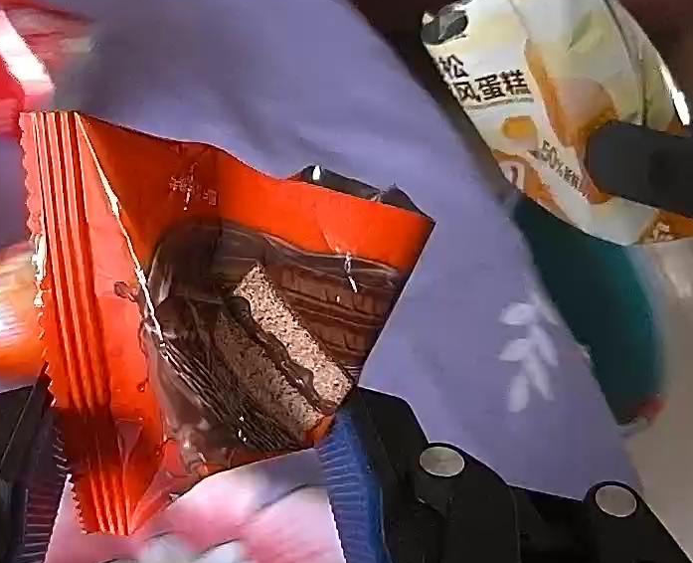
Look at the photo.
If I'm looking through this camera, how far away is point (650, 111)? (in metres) Looks like 0.152 metres.
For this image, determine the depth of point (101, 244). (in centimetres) It's roughly 7.9 centimetres from the lens.
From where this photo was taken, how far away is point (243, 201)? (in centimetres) Its depth is about 9.1 centimetres.
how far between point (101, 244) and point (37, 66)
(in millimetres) About 151 millimetres.
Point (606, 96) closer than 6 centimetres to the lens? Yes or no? no
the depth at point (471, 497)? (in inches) 3.1 inches or so.
